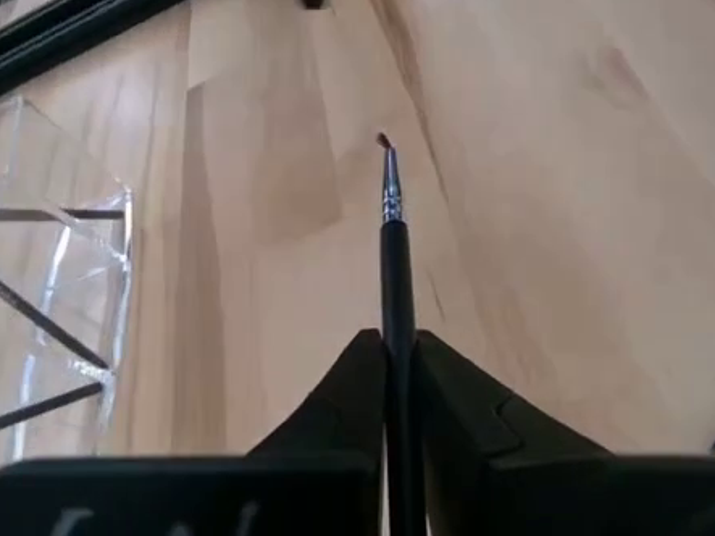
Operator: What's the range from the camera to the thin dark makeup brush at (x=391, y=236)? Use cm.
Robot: Its depth is about 11.8 cm.
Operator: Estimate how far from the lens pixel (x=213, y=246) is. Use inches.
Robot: Its depth is about 10.4 in.
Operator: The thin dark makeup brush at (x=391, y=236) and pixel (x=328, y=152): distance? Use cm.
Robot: I'd say 15.9 cm.
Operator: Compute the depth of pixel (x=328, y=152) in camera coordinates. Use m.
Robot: The depth is 0.266 m.
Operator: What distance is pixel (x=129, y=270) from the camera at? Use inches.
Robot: It's roughly 10.9 in from the lens.
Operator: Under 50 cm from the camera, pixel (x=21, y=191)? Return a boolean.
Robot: True
